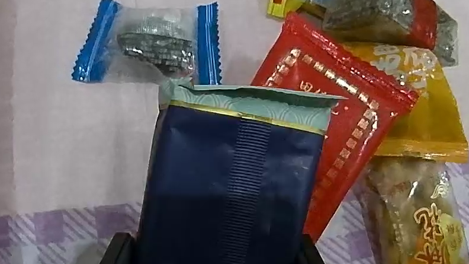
Turn the photo upside down with a half-turn. Is the blue packet at (131, 45) then to the left or right of the red packet at (305, 61)?
right
To shift the view from the blue packet at (131, 45) toward the red packet at (305, 61), should the camera pan left or right?
right
